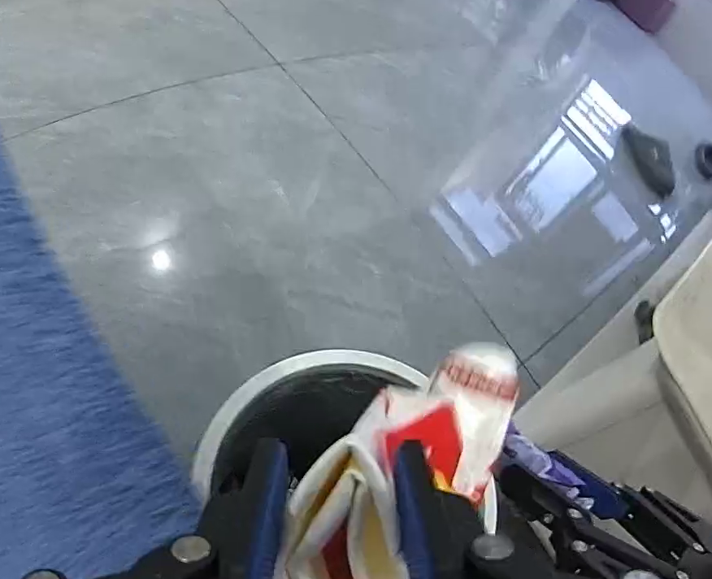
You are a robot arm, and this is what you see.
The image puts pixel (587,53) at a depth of 1817 mm.
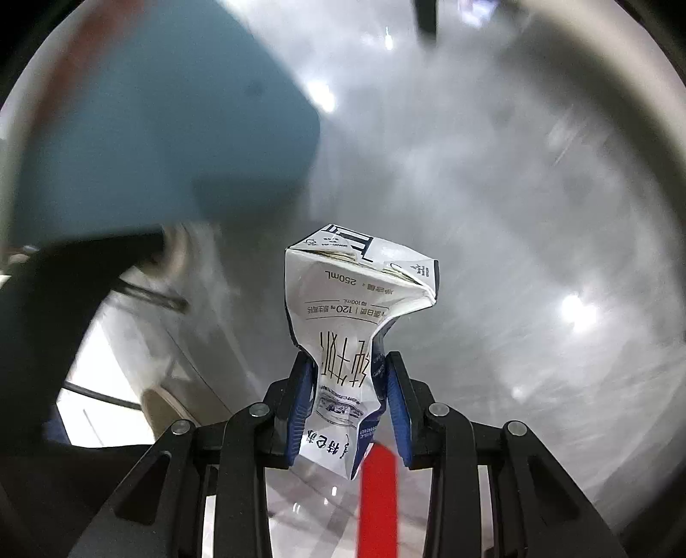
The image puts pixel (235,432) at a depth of 64 mm.
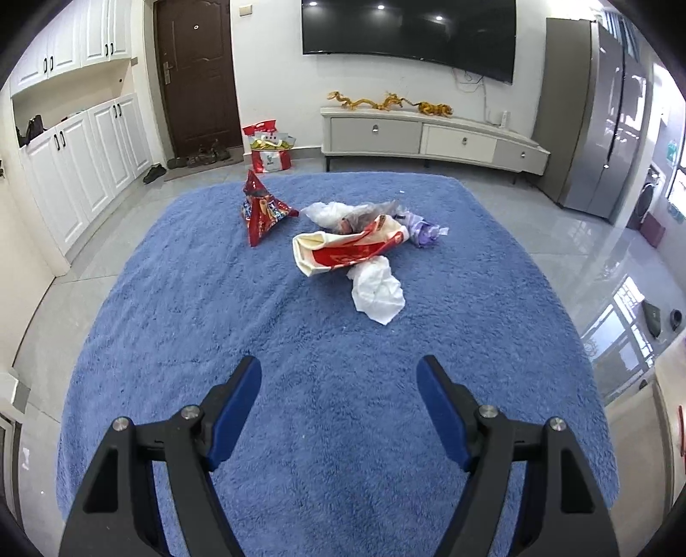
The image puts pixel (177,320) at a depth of 238 mm.
